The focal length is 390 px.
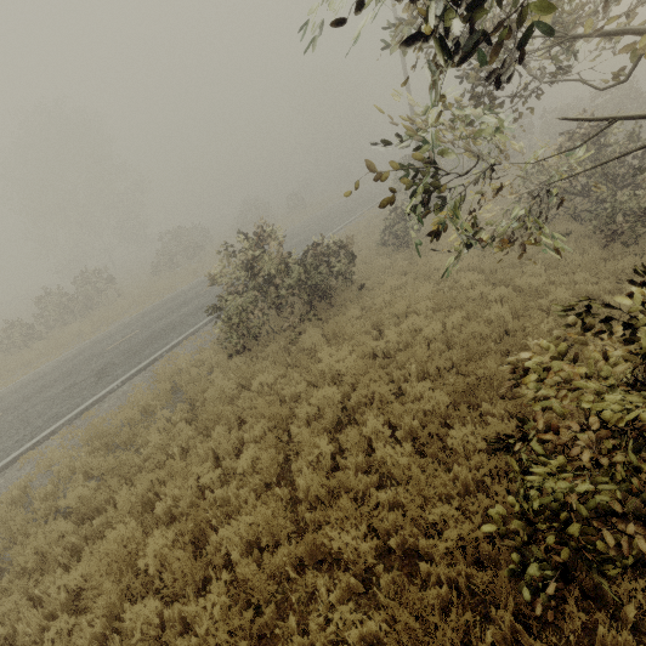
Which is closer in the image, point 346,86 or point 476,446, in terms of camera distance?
point 476,446

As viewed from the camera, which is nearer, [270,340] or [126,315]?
[270,340]

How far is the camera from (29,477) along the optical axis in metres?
8.73

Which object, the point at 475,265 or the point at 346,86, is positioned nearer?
the point at 475,265

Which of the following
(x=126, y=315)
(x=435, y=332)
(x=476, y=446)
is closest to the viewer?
(x=476, y=446)

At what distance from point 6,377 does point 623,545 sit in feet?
72.7

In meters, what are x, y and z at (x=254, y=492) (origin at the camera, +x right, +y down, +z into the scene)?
(-1.18, 2.87, 6.70)

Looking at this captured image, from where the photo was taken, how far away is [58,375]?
570 inches

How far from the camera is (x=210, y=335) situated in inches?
562

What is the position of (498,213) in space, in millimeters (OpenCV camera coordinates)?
(7487, -4752, 16904)

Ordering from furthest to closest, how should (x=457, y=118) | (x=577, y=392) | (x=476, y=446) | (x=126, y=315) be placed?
1. (x=126, y=315)
2. (x=476, y=446)
3. (x=457, y=118)
4. (x=577, y=392)

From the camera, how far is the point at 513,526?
3825 mm

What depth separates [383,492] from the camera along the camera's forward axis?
222 inches

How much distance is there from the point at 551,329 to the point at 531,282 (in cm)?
223

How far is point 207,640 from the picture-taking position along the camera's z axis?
463 centimetres

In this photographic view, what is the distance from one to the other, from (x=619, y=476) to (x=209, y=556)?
504cm

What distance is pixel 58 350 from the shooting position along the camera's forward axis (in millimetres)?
19240

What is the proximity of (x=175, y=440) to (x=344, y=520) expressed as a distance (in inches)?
181

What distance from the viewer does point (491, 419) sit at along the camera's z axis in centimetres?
635

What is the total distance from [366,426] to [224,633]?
3.81 meters

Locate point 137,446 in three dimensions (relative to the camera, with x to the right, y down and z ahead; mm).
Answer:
(-4354, 2872, 9016)
